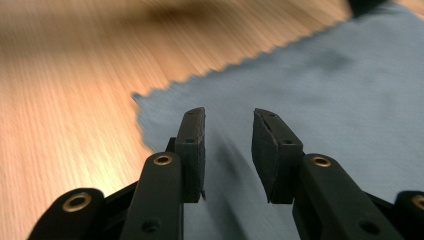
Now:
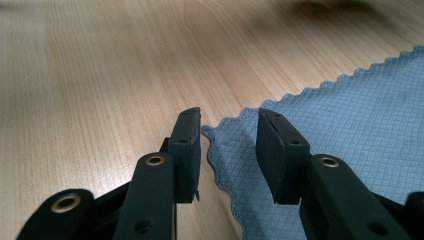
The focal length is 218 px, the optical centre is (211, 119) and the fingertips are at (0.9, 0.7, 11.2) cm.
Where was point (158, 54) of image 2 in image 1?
[100, 45]
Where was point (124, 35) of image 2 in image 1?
[70, 31]
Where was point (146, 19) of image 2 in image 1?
[91, 17]
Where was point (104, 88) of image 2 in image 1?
[50, 76]
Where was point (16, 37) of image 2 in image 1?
out of view
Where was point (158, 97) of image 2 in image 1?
[98, 79]
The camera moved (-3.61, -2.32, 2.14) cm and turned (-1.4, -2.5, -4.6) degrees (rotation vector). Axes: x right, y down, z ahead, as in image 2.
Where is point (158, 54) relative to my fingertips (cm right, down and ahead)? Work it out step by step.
Same point in image 1: (100, 45)
Lens distortion: small
Corrected for the turn = (100, 45) rotated by (1.4, 2.5, 4.6) degrees = (117, 32)
Disparity in x = 117 − 158 = -41 px
Pixels from centre = 117 − 211 = -94 px
Depth = (focal length × move right − pixels from centre × move ahead) ÷ disparity = (218 × (-3.61) − (-94) × 2.14) ÷ (-41) = (-786.98 − (-201.16)) ÷ (-41) = -585.82 ÷ (-41) = 14.3 cm
Right of the camera = (x − centre x) × depth ÷ focal length = (158 − 211) × 14.3 ÷ 218 = -3.5 cm
Down from the camera = (y − centre y) × depth ÷ focal length = (54 − 119) × 14.3 ÷ 218 = -4.3 cm
From the fingertips = (right, down, depth) − fingertips = (-3.5, -4.3, 14.3) − (0.9, 0.7, 11.2) = (-4.4, -5.0, 3.1) cm
Would closing now pinch that exact spot? no
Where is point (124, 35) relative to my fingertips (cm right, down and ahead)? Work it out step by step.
Same point in image 1: (70, 31)
Lens distortion: small
Corrected for the turn = (70, 31) rotated by (1.4, 2.5, 4.6) degrees = (89, 17)
Disparity in x = 89 − 124 = -35 px
Pixels from centre = 89 − 211 = -122 px
Depth = (focal length × move right − pixels from centre × move ahead) ÷ disparity = (218 × (-3.61) − (-122) × 2.14) ÷ (-35) = (-786.98 − (-261.08)) ÷ (-35) = -525.9 ÷ (-35) = 15.0 cm
Right of the camera = (x − centre x) × depth ÷ focal length = (124 − 211) × 15.0 ÷ 218 = -6.0 cm
Down from the camera = (y − centre y) × depth ÷ focal length = (35 − 119) × 15.0 ÷ 218 = -5.8 cm
From the fingertips = (right, down, depth) − fingertips = (-6.0, -5.8, 15.0) − (0.9, 0.7, 11.2) = (-6.9, -6.5, 3.8) cm
Would closing now pinch that exact spot? no
